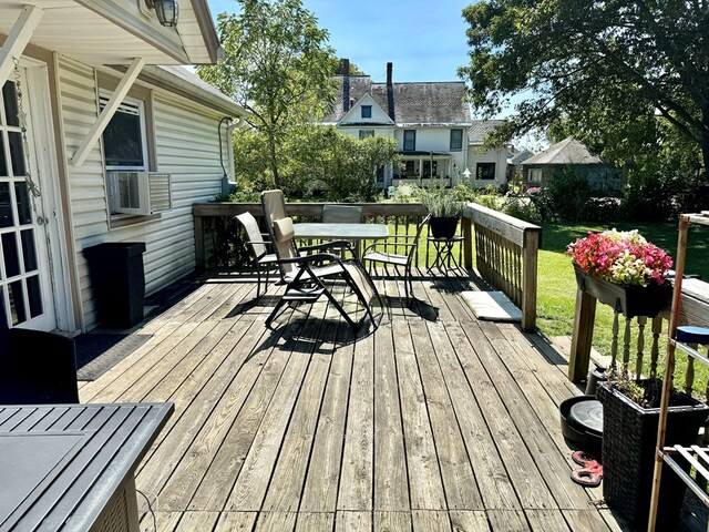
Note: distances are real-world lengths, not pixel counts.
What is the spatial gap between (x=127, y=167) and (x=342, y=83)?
2591cm

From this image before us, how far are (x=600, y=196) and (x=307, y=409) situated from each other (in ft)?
47.1

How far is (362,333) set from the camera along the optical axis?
4172 mm

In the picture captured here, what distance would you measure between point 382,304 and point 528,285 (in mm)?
1507

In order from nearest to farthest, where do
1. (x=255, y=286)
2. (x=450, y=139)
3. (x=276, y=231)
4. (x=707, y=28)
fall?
(x=276, y=231) → (x=255, y=286) → (x=707, y=28) → (x=450, y=139)

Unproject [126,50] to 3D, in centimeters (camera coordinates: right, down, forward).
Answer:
(-173, -164, 387)

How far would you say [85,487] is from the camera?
1.01 m

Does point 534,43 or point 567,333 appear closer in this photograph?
point 567,333

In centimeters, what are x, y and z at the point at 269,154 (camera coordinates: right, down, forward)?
(-214, -282, 1288)

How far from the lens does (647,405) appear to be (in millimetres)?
1891

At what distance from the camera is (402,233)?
1056 cm

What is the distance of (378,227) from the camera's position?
5859 millimetres

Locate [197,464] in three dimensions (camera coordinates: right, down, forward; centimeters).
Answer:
(-69, 88, 226)

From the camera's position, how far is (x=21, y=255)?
366 centimetres

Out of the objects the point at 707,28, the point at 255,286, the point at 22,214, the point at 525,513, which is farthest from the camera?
the point at 707,28

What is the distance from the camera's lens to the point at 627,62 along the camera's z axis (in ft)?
40.7

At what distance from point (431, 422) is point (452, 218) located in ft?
12.9

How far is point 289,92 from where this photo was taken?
1220 cm

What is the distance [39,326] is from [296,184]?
42.6ft

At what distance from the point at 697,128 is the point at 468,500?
14.6 meters

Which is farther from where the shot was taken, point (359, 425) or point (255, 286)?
point (255, 286)

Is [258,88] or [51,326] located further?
[258,88]

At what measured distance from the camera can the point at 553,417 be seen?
8.85 ft
